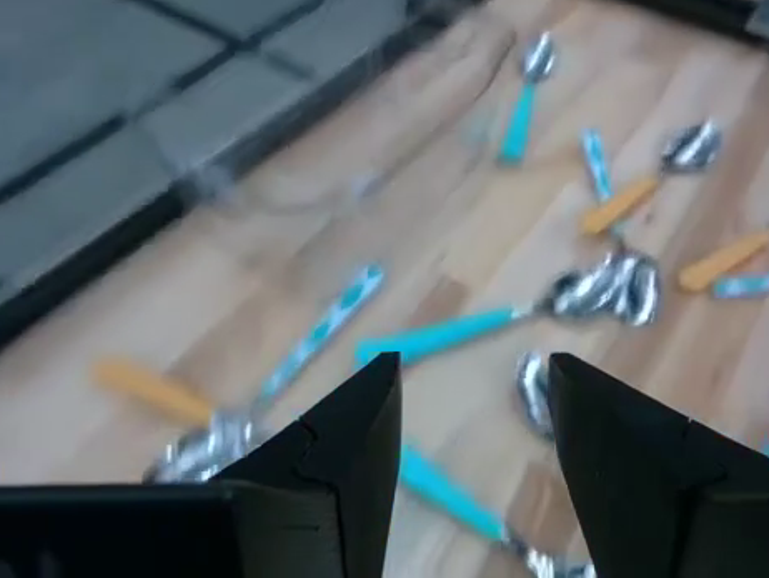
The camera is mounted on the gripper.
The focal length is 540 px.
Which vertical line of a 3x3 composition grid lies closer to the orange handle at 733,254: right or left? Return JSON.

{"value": "right"}

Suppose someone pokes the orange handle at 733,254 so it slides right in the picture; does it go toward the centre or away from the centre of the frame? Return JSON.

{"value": "away from the centre"}

